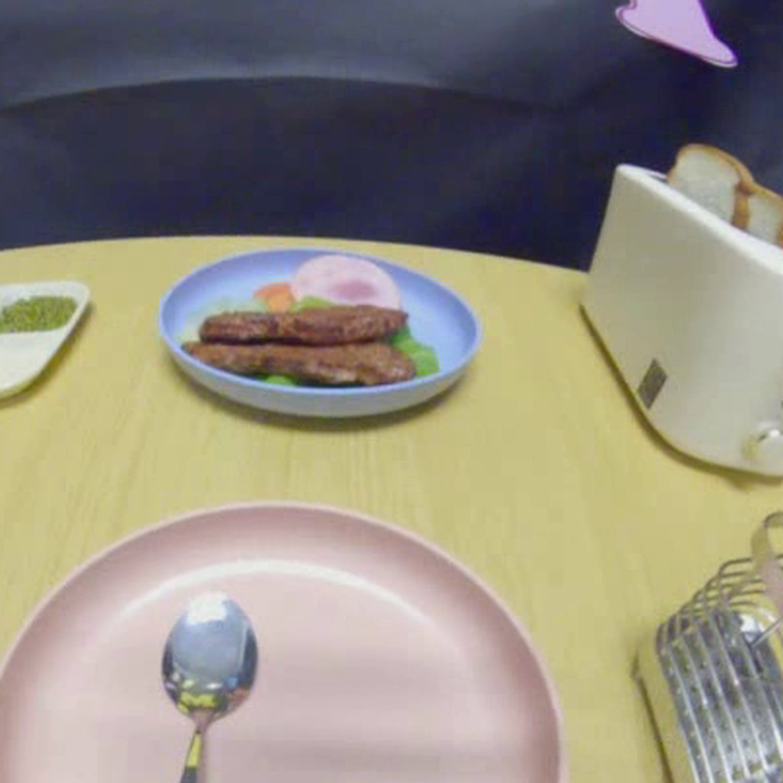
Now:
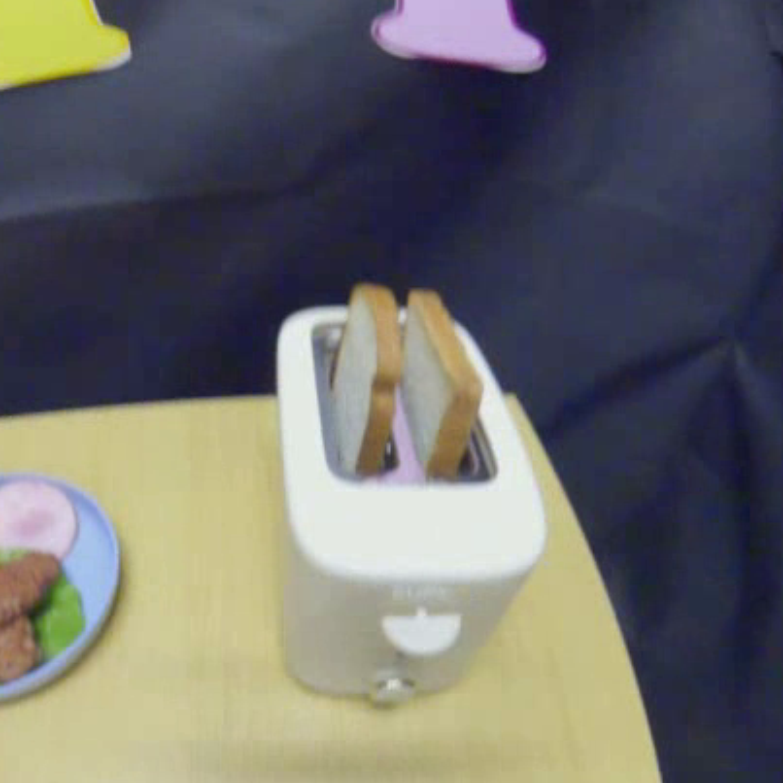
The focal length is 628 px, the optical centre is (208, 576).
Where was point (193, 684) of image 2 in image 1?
[563, 435]
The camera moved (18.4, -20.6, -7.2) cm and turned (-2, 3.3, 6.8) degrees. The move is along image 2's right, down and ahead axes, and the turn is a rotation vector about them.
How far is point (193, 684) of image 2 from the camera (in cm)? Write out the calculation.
In image 1: (563, 435)
Lens distortion: too large to triangulate
Estimated depth ~ 39.1 cm
